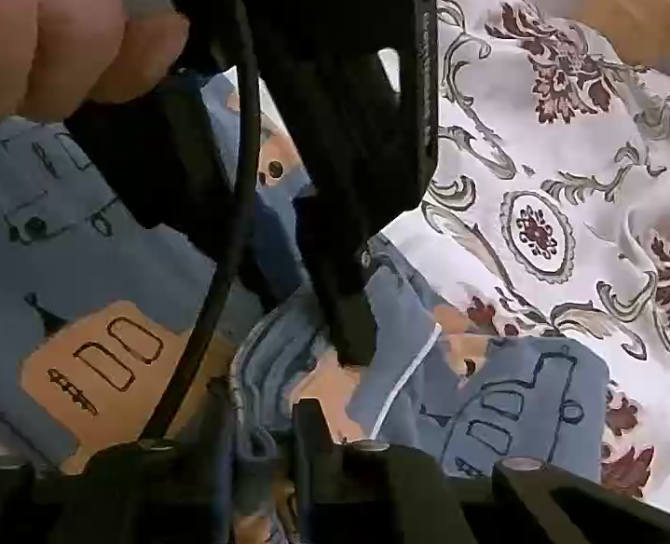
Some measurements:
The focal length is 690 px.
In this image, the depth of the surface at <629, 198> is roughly 53 cm.
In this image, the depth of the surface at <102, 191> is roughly 23 cm.
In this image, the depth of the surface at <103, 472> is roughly 8 cm.
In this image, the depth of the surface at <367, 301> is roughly 20 cm.
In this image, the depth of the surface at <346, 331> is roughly 20 cm.
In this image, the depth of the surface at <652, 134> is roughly 60 cm.
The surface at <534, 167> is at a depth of 54 cm.
